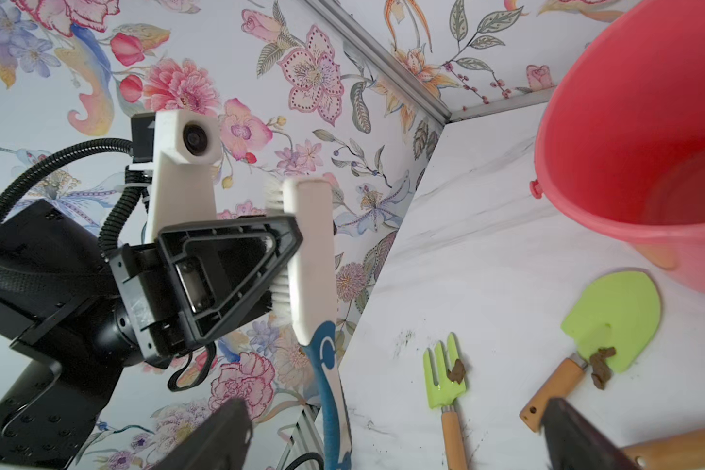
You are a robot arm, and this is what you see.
Is the hand trowel located at (614,314) located on the left relative to the gripper in this image? Return a boolean.
false
What distance is the hand trowel located at (614,314) from the camera at?
around 34.4 cm
